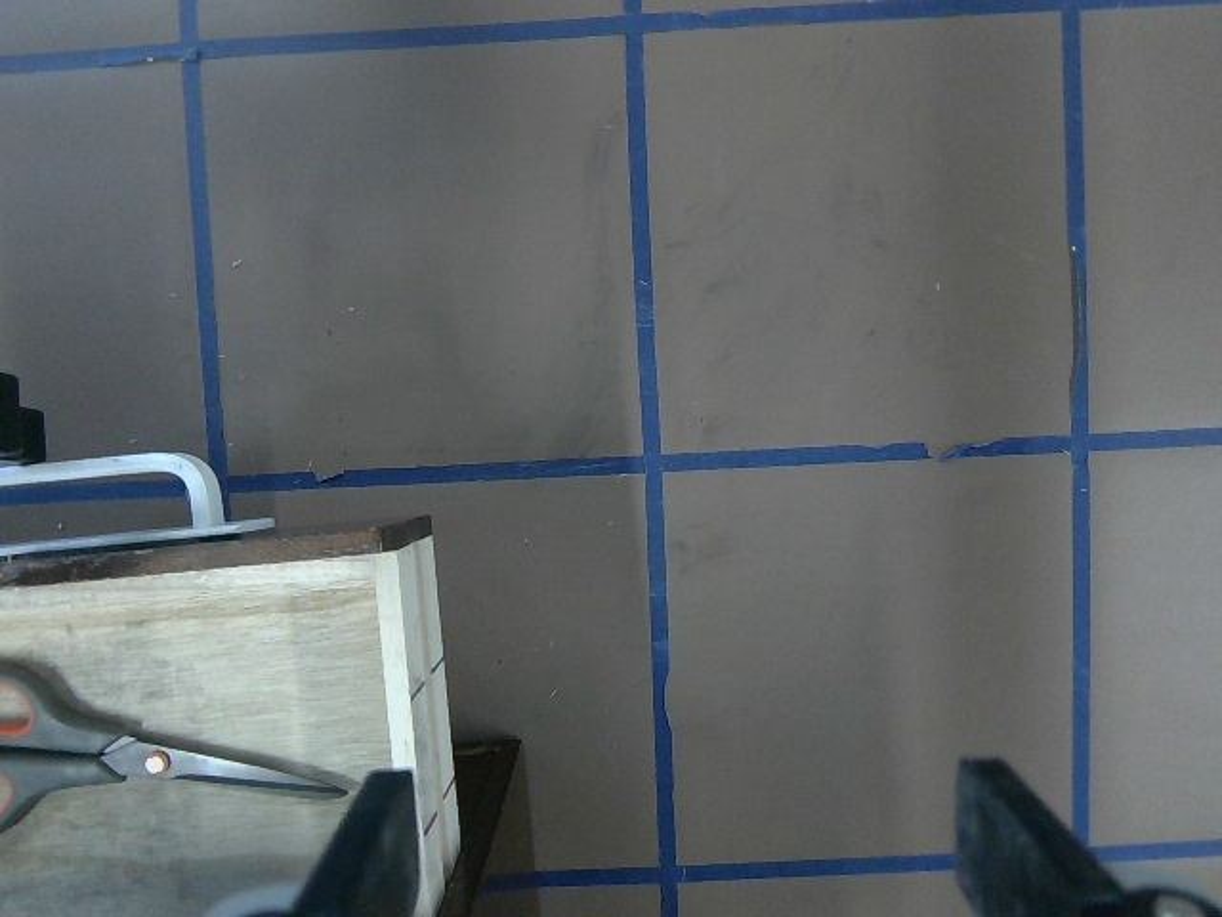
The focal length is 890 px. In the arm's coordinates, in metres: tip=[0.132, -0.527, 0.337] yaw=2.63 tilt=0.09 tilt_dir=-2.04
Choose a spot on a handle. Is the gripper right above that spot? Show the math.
Handle: at (31, 774)
Going straight down, the gripper lands at: (645, 557)
Gap right in the picture ≈ -0.263 m
Gap up in the picture ≈ -0.070 m
Picture right, in the arm's axes = (cos(yaw), sin(yaw)) = (cos(2.63), sin(2.63)) = (-0.872, 0.490)
Picture up, in the arm's axes = (-sin(yaw), cos(yaw)) = (-0.490, -0.872)
Move = gap right * picture right + gap up * picture up = -0.263 * (-0.872, 0.490) + (-0.070) * (-0.490, -0.872) = (0.264, -0.068) m
Goal = tip + move = (0.132, -0.527) + (0.264, -0.068) = (0.396, -0.595) m
Length of the move = sqrt(0.264^2 + (-0.068)^2) = 0.273 m
Lined up (within 0.02 m)? 0.273 >= 0.02, so no
